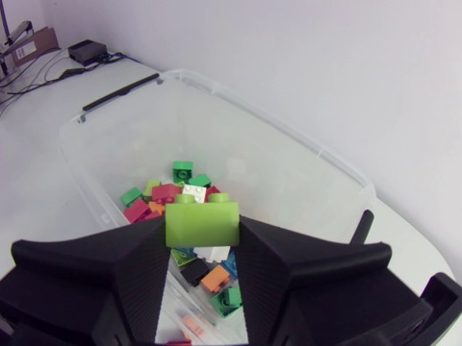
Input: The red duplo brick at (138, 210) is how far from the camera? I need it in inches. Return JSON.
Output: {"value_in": 10}
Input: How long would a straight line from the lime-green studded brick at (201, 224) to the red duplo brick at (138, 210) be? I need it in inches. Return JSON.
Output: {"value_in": 8}
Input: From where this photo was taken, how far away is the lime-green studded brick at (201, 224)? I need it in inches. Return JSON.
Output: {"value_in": 3}
